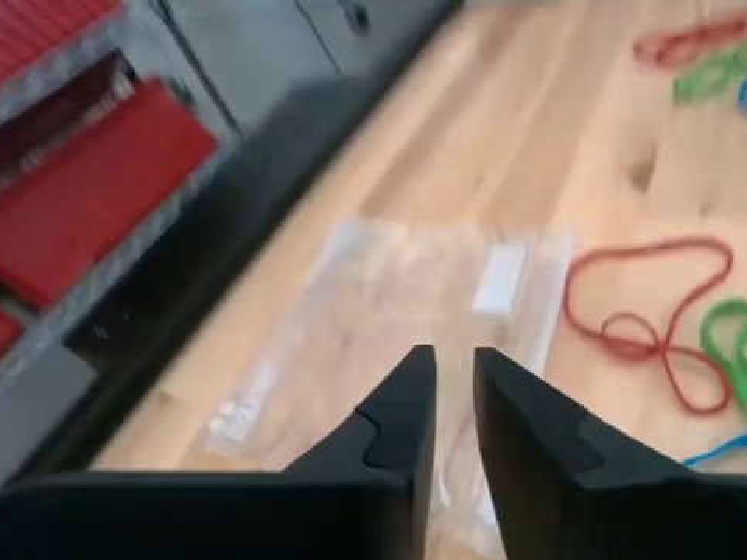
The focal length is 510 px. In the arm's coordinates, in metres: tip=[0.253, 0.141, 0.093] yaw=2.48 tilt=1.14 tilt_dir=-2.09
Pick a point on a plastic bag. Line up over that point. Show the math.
Plastic bag: pixel (452, 288)
Going straight down, the gripper lands at: (525, 526)
Error right in the picture: about -0.020 m
Error up in the picture: about 0.119 m
Picture right, in the arm's axes = (cos(yaw), sin(yaw)) = (cos(2.48), sin(2.48)) = (-0.789, 0.614)
Picture up, in the arm's axes = (-sin(yaw), cos(yaw)) = (-0.614, -0.789)
Move = error right * picture right + error up * picture up = -0.020 * (-0.789, 0.614) + 0.119 * (-0.614, -0.789) = (-0.057, -0.106) m
Target = tip + move = (0.253, 0.141) + (-0.057, -0.106) = (0.196, 0.035) m
Distance to move = sqrt((-0.057)^2 + (-0.106)^2) = 0.120 m
Already lined up (within 0.02 m)? 0.120 >= 0.02, so no
